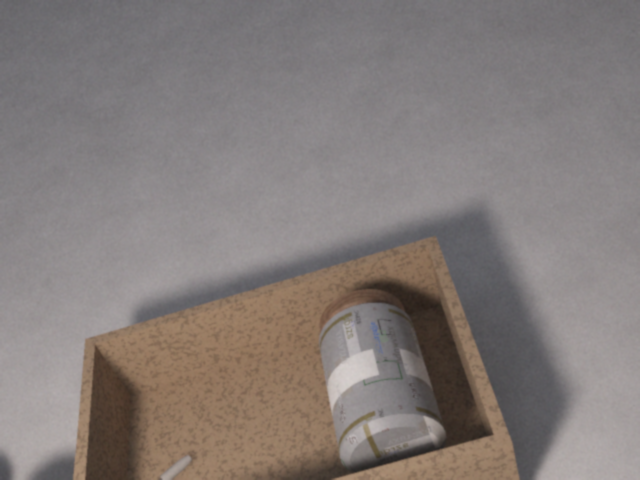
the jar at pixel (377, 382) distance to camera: 59.6 centimetres
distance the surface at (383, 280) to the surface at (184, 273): 23.8 centimetres
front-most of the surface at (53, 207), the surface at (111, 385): The surface at (111, 385)
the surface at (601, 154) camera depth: 81.6 centimetres
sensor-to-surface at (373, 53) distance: 104.7 centimetres
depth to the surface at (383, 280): 70.1 centimetres
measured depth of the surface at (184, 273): 85.0 centimetres
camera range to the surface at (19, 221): 98.8 centimetres
